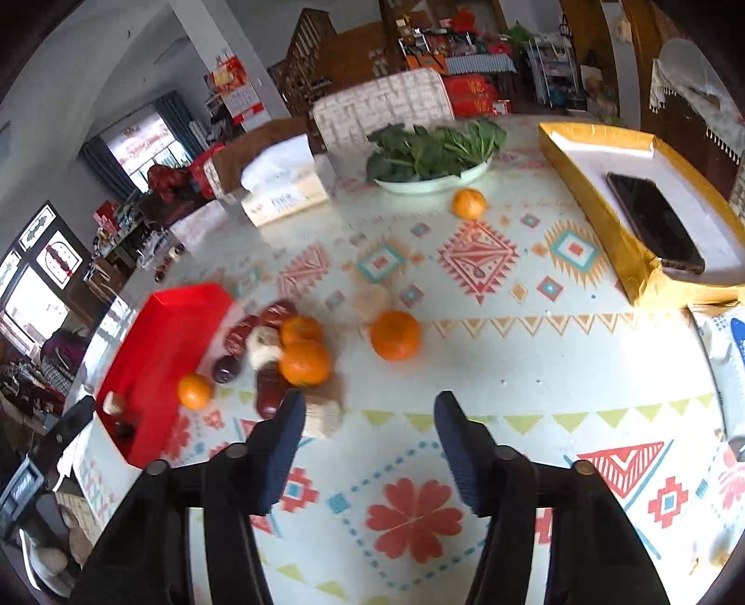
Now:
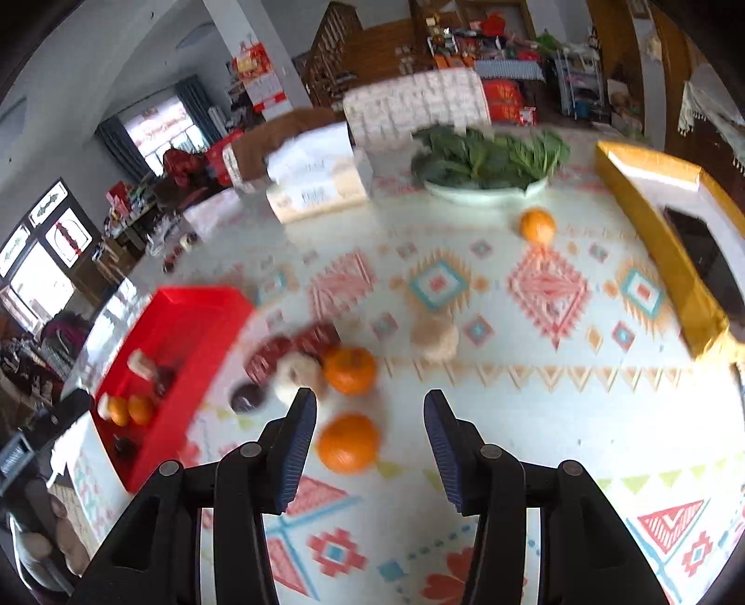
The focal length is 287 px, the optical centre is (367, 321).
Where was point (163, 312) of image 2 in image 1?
[155, 315]
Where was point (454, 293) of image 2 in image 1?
[393, 268]
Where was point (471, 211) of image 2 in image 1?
[414, 200]
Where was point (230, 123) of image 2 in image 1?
[211, 136]
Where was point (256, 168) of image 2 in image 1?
[236, 179]
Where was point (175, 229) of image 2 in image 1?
[163, 242]
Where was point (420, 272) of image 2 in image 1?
[367, 255]
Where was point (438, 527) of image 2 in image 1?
[377, 461]
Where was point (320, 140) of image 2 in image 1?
[285, 151]
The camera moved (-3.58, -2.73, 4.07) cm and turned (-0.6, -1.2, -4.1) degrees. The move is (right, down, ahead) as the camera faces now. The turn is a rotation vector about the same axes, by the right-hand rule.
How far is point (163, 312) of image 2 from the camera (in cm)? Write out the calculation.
Same point in image 1: (155, 315)
Lens distortion: too large to triangulate
Estimated depth: about 38.0 cm
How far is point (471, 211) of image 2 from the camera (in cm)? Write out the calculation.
Same point in image 1: (414, 200)
Lens distortion: too large to triangulate
Estimated depth: about 27.7 cm
